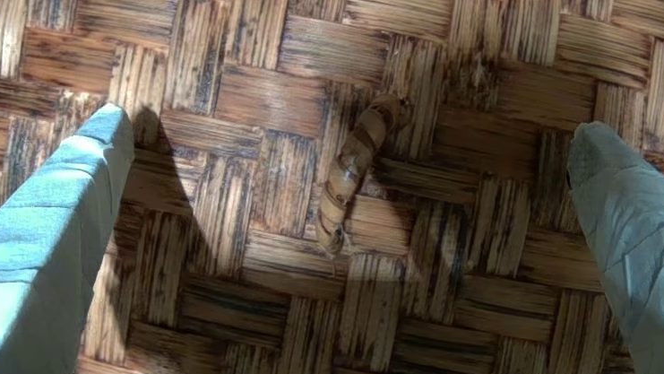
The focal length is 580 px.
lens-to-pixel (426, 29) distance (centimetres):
13.3
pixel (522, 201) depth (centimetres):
13.6
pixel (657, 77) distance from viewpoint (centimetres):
13.7
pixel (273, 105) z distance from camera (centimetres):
13.3
